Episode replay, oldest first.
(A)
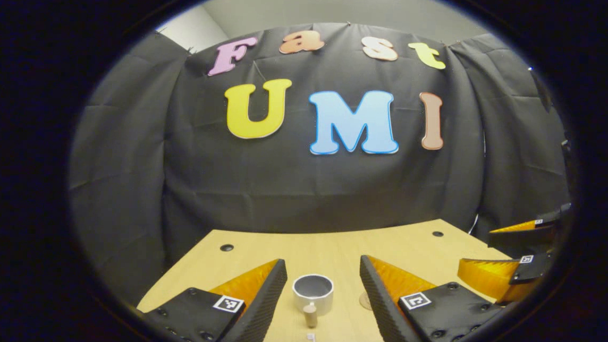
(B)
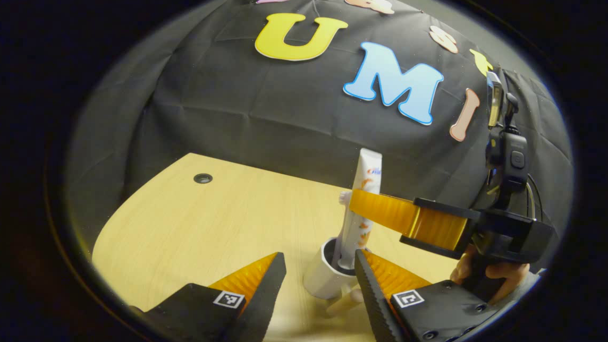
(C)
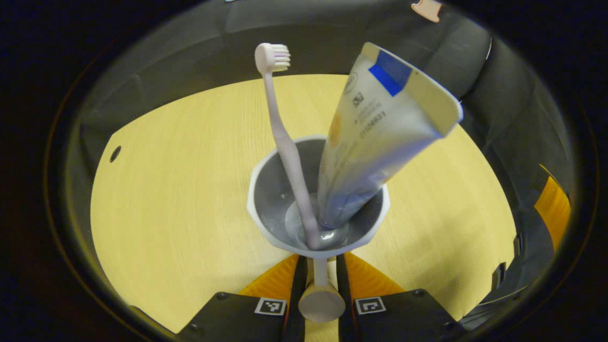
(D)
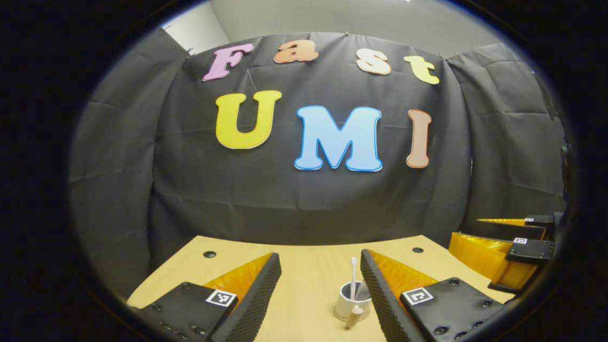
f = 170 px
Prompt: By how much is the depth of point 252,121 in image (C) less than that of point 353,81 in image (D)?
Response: 423 mm

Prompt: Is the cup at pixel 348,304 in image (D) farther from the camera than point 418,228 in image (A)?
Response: no

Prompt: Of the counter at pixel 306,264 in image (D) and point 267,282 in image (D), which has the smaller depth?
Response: point 267,282 in image (D)

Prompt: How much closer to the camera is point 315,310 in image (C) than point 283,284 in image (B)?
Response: 161 mm

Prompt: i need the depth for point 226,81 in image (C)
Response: about 377 mm

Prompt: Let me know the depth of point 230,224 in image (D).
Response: about 712 mm

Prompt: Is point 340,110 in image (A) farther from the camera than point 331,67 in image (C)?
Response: yes

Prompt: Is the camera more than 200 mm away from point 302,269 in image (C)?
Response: no

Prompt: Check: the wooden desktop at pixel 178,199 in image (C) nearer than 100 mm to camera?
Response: no

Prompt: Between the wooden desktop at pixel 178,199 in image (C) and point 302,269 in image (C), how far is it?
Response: about 207 mm

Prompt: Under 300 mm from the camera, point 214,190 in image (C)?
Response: yes

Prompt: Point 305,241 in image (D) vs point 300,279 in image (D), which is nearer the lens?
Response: point 300,279 in image (D)

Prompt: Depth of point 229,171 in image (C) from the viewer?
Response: about 223 mm

